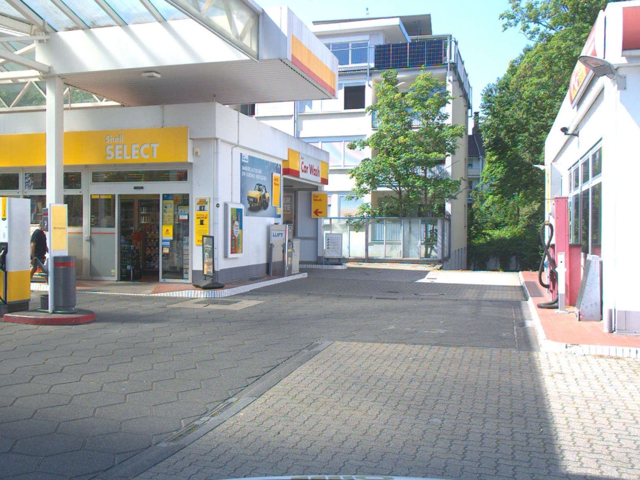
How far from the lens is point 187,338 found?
9.22 meters

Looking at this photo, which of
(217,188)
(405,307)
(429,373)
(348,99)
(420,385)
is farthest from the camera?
(348,99)

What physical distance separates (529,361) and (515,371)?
61 cm

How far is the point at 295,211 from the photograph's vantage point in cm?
2556

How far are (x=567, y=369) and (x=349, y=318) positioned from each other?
176 inches

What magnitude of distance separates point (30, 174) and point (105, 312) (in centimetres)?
967

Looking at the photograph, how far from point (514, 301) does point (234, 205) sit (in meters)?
7.10

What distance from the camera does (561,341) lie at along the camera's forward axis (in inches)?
336

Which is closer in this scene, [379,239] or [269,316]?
[269,316]

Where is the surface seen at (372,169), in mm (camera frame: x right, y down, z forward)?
(2290, -2973, 28415)

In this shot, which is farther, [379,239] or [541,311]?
[379,239]

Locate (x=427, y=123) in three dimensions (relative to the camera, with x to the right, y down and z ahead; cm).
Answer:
(482, -498, 2902)

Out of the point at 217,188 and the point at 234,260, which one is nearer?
the point at 217,188

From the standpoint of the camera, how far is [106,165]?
1633 centimetres

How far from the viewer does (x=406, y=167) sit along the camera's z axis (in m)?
29.4

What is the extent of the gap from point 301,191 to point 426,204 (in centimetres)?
705

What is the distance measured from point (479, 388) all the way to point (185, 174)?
46.8 ft

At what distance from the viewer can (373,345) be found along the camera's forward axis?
8.72m

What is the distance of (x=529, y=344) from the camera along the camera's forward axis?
8.90 m

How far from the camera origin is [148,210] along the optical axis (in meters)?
20.9

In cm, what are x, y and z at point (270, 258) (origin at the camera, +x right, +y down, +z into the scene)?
(-151, 52, 1944)

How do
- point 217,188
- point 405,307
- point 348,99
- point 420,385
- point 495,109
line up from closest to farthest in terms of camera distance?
point 420,385 → point 405,307 → point 217,188 → point 348,99 → point 495,109

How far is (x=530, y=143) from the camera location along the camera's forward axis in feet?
132
